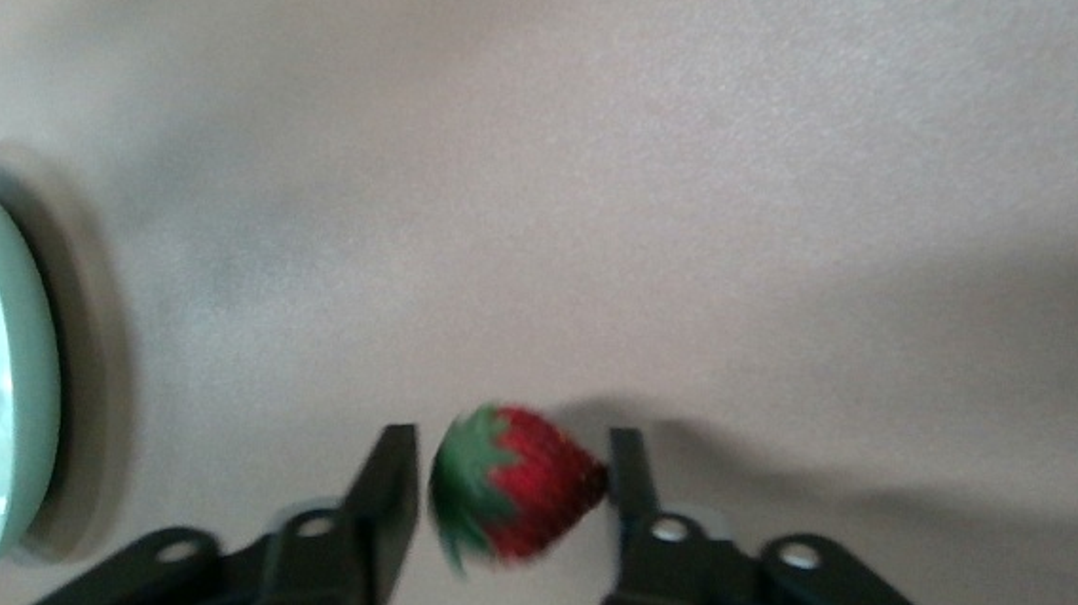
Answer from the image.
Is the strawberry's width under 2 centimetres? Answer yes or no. No.
